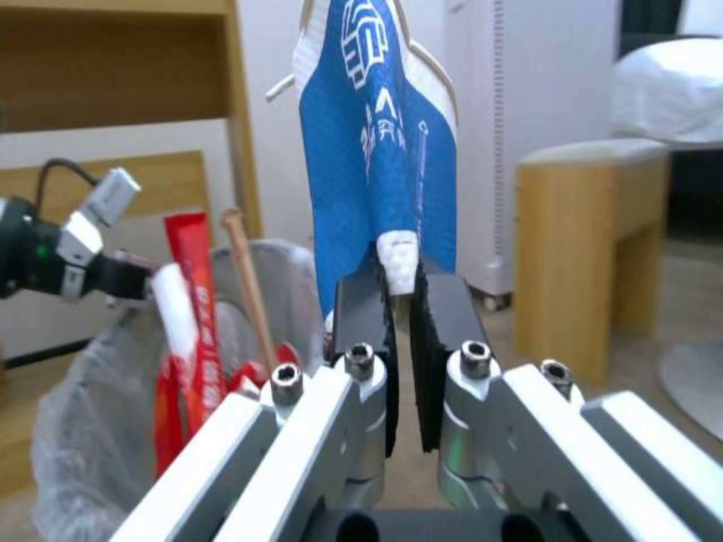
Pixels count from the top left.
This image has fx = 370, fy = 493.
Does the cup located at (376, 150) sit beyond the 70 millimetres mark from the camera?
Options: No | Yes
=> Yes
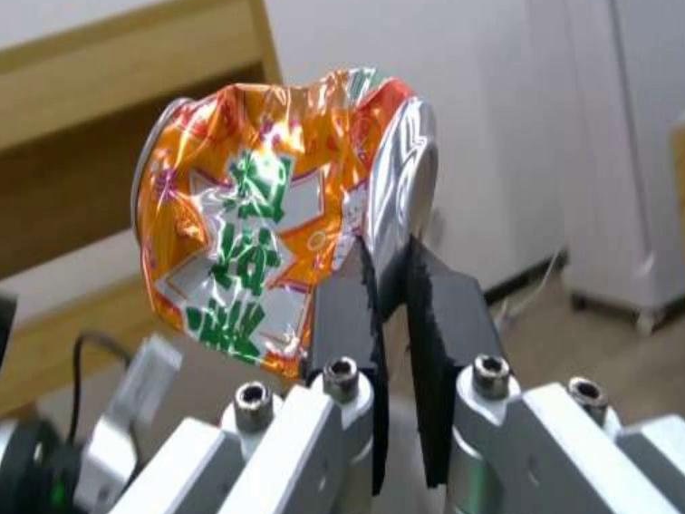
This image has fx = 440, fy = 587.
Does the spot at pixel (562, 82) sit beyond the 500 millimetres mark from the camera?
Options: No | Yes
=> Yes
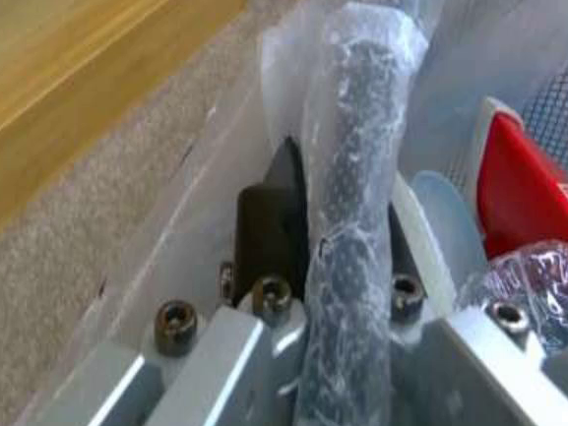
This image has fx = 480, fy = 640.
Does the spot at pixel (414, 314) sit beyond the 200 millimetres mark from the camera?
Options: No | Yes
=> No
